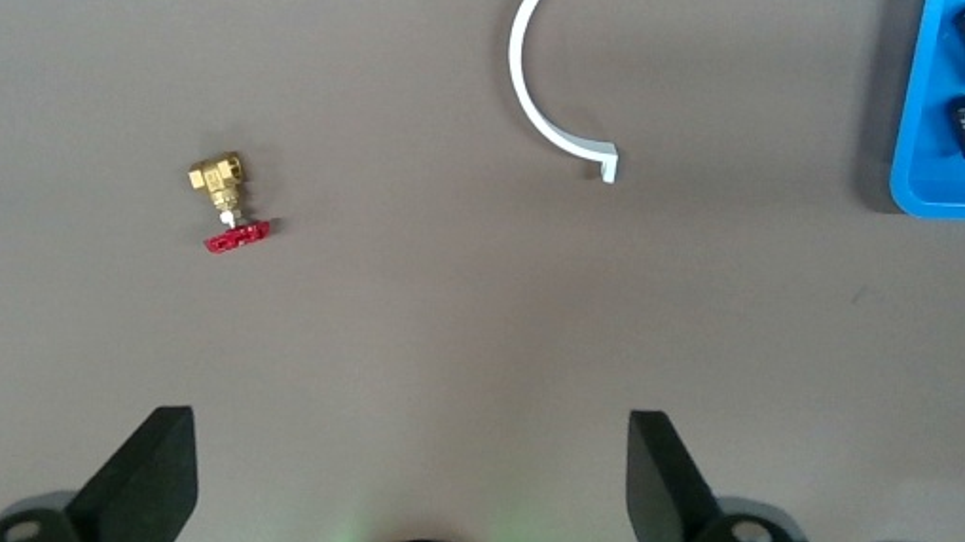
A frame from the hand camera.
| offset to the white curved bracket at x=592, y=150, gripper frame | right: 11 cm, up: 4 cm, forward: 41 cm |
